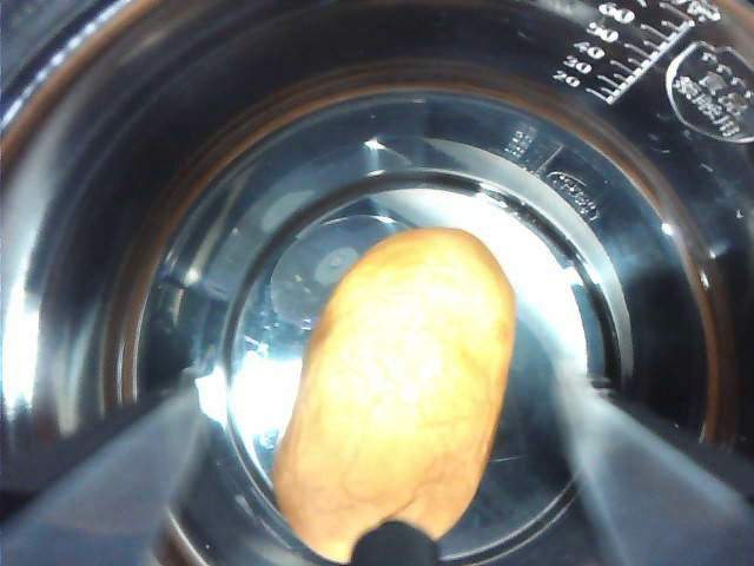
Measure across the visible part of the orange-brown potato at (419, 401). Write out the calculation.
Real size ≈ 4.9 cm
Endpoints: (303, 367), (497, 424)
Apparent size = √((497 − 303)² + (424 − 367)²) = 202 px
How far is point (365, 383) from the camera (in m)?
0.119
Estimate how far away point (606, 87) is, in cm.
13.9
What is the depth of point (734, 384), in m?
0.150
